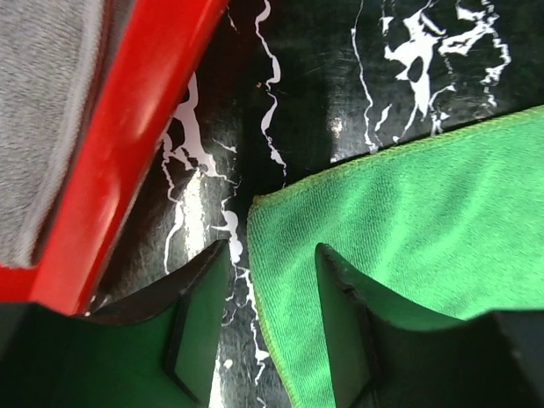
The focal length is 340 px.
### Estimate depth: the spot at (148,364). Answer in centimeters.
6.1 centimeters

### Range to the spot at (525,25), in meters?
0.135 meters

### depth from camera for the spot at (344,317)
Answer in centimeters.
8.8 centimeters

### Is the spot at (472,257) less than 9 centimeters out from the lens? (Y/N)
N

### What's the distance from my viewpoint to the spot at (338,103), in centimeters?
14.7 centimeters

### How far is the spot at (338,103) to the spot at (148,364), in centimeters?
12.4 centimeters

